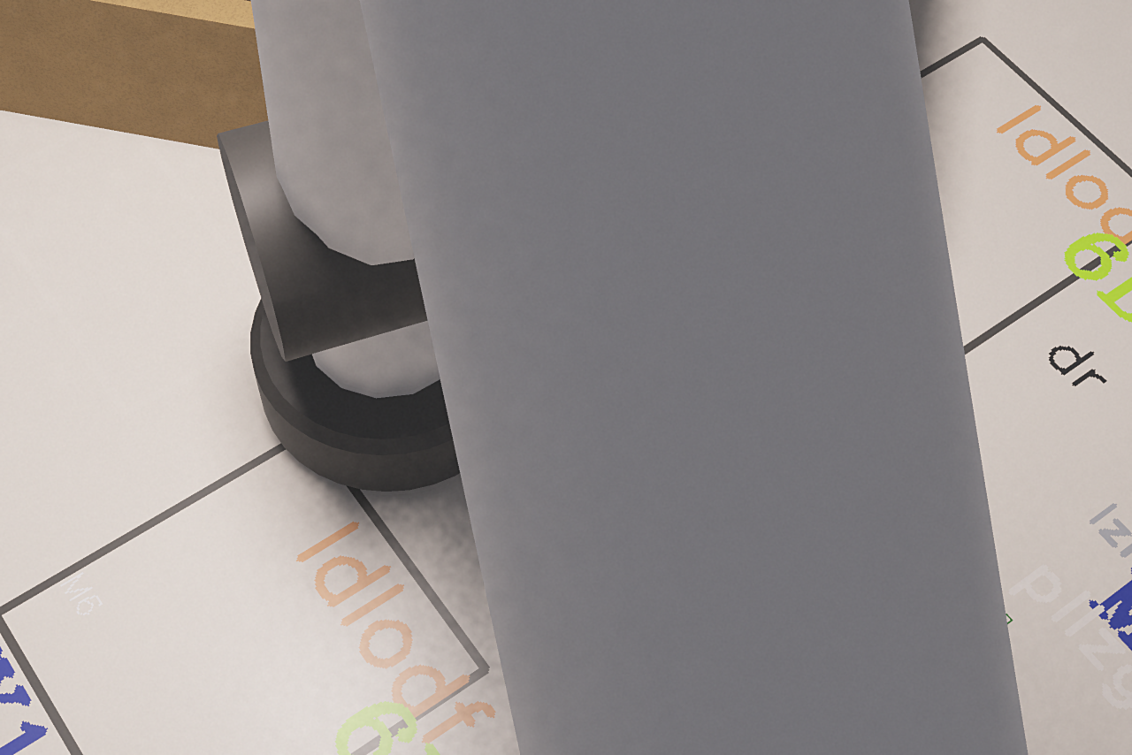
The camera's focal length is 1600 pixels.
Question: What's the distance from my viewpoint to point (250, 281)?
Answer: 607 mm

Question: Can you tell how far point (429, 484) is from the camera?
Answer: 560 mm

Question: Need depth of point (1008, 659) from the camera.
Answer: 173 mm

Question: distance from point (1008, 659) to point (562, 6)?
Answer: 85 mm

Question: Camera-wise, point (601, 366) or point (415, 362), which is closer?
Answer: Point (601, 366)

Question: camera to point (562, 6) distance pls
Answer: 144 mm

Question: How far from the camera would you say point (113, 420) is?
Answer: 575 mm

